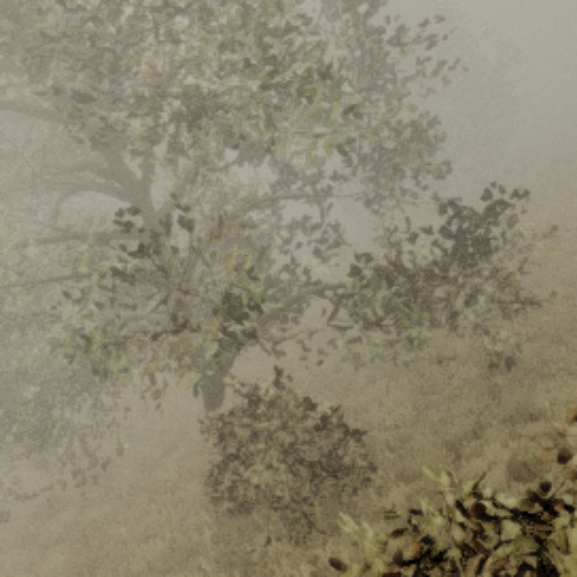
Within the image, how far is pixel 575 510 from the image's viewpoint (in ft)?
13.9

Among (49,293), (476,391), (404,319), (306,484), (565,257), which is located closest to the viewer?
(306,484)

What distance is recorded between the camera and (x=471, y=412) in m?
12.8

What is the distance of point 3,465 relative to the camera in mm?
14105

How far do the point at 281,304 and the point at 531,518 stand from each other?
24.5 ft

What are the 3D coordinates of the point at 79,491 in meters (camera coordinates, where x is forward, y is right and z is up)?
(16.49, -5.28, -5.04)

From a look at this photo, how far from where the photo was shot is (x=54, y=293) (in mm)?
16590

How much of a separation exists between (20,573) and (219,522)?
4207 mm

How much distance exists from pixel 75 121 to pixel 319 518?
22.7ft

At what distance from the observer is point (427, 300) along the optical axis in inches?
465

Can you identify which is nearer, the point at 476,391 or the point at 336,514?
the point at 336,514

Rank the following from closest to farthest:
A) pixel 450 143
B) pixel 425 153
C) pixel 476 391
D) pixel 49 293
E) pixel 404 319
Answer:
pixel 404 319, pixel 476 391, pixel 425 153, pixel 49 293, pixel 450 143

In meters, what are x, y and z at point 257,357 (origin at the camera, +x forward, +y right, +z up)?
(21.54, -1.13, -2.14)

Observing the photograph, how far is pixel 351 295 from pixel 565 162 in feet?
96.5

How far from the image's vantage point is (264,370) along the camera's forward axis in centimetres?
2016

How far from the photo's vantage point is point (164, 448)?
17.4 meters

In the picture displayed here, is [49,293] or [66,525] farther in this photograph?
[49,293]

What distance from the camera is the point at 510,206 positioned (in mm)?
12249

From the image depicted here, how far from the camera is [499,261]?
1241 cm

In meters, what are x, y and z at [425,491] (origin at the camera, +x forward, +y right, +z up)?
(10.40, 1.85, -2.89)

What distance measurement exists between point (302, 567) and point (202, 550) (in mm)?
1920

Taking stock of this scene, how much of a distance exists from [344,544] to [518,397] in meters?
3.78
